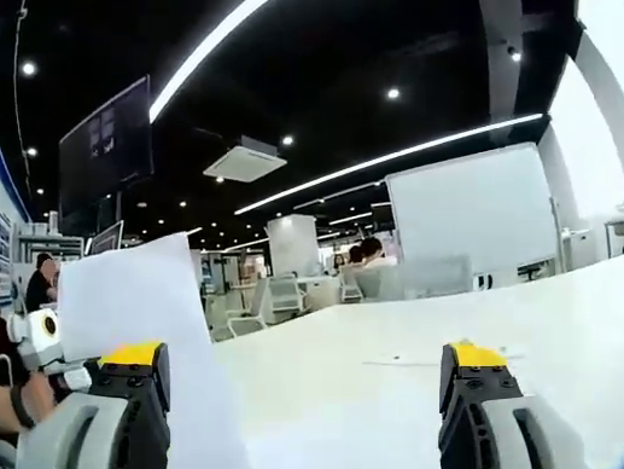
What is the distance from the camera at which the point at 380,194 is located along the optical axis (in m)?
5.335

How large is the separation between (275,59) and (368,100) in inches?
54.18

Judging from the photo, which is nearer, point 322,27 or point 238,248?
point 322,27

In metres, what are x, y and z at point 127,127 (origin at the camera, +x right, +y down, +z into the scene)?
(-0.592, -0.346, 0.605)

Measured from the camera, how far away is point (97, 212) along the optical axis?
47.55 inches

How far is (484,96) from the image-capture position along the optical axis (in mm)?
2619

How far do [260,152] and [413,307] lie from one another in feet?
9.761

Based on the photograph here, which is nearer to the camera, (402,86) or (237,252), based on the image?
(402,86)

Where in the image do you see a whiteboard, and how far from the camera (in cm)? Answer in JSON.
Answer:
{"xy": [467, 224], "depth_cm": 108.2}

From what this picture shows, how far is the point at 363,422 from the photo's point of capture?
234mm

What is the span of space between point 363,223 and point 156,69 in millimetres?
4573

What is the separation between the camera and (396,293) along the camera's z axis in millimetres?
1109

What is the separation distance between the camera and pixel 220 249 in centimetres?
536.7

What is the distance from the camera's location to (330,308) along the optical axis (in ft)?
3.627

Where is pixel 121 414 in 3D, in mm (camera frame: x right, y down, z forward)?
(-54, 52, 43)

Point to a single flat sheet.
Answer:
[147, 314]

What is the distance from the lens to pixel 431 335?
0.491 m

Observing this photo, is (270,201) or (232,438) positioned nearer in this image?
(232,438)

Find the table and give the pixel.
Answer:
[594,339]

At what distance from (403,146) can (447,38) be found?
7.831 ft
